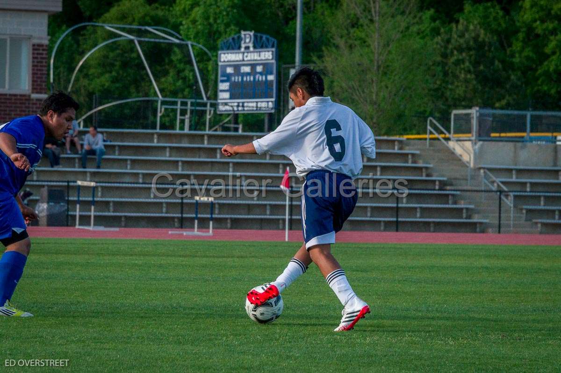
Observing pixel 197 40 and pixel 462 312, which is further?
pixel 197 40

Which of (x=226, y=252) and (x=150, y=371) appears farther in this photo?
(x=226, y=252)

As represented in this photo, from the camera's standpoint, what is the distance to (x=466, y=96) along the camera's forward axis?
172 ft

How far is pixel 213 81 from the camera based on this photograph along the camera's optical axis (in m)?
39.8

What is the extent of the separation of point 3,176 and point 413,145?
85.0 ft

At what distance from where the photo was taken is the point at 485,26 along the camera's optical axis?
5531cm

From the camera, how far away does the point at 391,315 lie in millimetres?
7578

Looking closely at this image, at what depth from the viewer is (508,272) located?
40.6 feet

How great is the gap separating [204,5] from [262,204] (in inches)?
1203

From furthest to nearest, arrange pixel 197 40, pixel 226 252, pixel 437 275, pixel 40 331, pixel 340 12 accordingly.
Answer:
pixel 197 40 > pixel 340 12 > pixel 226 252 > pixel 437 275 > pixel 40 331

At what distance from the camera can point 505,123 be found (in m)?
29.3

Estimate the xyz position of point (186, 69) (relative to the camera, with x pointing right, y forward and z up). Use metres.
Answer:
(-6.45, 57.00, 7.99)

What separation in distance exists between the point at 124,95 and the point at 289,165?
3431 cm

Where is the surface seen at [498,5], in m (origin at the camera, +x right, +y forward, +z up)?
(15.02, 57.44, 12.47)

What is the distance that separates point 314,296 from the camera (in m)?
8.93

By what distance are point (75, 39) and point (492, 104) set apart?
31.9 meters

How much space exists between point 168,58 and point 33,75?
33320mm

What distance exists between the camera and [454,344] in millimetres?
6086

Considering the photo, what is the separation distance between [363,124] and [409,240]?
14717 mm

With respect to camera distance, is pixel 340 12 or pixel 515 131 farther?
pixel 340 12

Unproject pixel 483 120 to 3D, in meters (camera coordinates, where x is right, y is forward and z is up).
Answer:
(7.13, 29.20, 2.30)

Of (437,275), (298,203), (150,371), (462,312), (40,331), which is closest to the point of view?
(150,371)

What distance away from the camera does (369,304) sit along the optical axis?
329 inches
